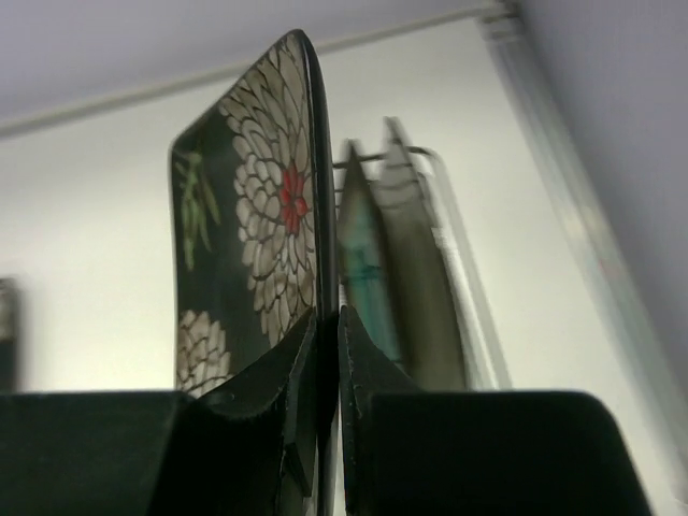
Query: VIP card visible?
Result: Nope
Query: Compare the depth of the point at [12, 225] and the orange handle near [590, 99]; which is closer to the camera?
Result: I'd need a view that shows the orange handle, and this one doesn't.
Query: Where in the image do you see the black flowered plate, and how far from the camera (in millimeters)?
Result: [253, 247], 203 millimetres
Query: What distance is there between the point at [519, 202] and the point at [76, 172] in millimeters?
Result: A straight line from the point at [519, 202] to the point at [76, 172] would be 591 millimetres long.
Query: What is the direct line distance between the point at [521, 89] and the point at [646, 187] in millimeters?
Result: The 3D distance between the point at [521, 89] and the point at [646, 187] comes to 199 millimetres.
